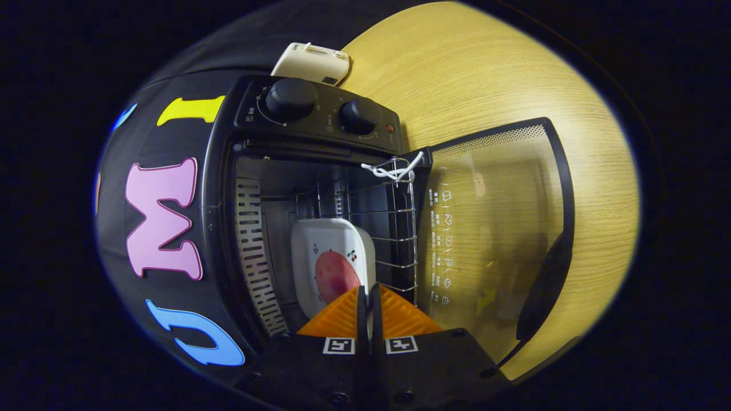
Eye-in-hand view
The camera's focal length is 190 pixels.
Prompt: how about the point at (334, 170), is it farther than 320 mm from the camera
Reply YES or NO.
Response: NO

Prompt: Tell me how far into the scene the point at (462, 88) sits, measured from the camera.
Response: 135 mm or so.

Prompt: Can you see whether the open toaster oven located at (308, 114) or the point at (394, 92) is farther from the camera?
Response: Probably the point at (394, 92).

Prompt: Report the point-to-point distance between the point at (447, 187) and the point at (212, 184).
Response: Approximately 186 mm.

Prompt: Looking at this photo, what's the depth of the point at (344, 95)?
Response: The camera is 128 mm from the point at (344, 95).

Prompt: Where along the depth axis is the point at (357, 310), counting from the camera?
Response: 105 mm, roughly.

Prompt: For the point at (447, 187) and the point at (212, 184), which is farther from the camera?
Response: The point at (447, 187) is further.

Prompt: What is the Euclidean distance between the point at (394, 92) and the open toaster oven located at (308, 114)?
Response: About 171 mm.

